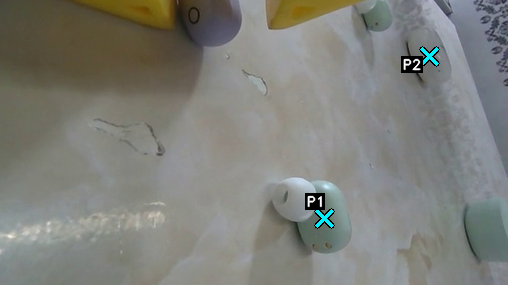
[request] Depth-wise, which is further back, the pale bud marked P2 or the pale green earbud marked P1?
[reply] pale bud
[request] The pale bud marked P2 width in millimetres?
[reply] 30
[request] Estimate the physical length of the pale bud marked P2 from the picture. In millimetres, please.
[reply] 47
